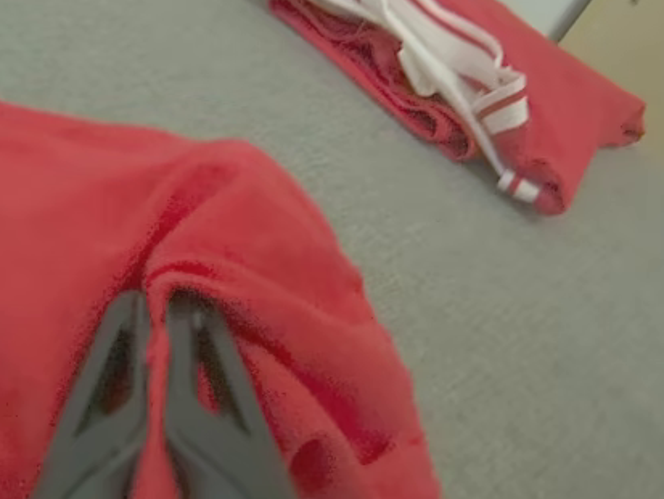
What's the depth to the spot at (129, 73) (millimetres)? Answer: 302 mm, roughly.
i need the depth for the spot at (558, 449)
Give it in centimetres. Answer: It's 26.5 cm away.
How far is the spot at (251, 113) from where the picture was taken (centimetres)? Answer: It's 31.9 cm away.
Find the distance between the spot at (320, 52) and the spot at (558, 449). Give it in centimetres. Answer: About 22.0 cm, straight-line.
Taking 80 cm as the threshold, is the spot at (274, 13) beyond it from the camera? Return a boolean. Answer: false
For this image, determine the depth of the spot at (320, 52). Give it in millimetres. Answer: Looks like 394 mm.
